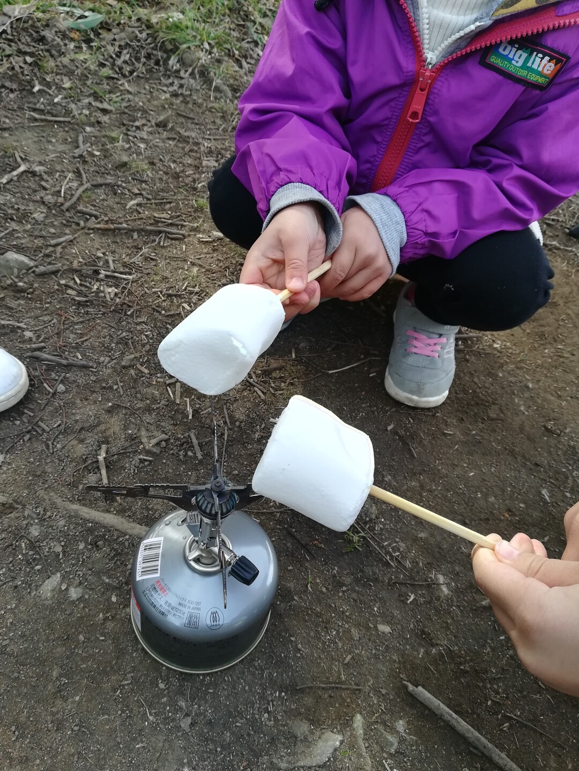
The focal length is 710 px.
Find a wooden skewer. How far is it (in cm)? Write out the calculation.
Location: (431, 516)
Edges: (373, 485), (492, 548)
Size in the image = √((492 − 373)² + (548 − 485)²) = 135 px
Physical size ≈ 7.9 cm
Depth = focal length × physical size / size in the image = 710 × 7.9 / 135 = 41.5 cm
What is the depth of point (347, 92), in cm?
62.5
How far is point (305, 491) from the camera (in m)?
0.408
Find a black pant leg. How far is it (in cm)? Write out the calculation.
Location: (484, 282)
Edges: (415, 296), (554, 271)
Size in the image = √((554 − 415)² + (296 − 271)²) = 141 px
Physical size ≈ 12.8 cm
Depth = focal length × physical size / size in the image = 710 × 12.8 / 141 = 64.5 cm
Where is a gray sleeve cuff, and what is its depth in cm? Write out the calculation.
Location: (384, 221)
Edges: (365, 193), (399, 263)
Size in the image = √((399 − 365)² + (263 − 193)²) = 78 px
Physical size ≈ 6.5 cm
Depth = focal length × physical size / size in the image = 710 × 6.5 / 78 = 59.2 cm
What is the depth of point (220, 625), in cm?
48.1
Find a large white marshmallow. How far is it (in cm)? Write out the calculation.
Location: (317, 466)
Edges: (281, 415), (354, 520)
Size in the image = √((354 − 281)² + (520 − 415)²) = 128 px
Physical size ≈ 7.3 cm
Depth = focal length × physical size / size in the image = 710 × 7.3 / 128 = 40.5 cm
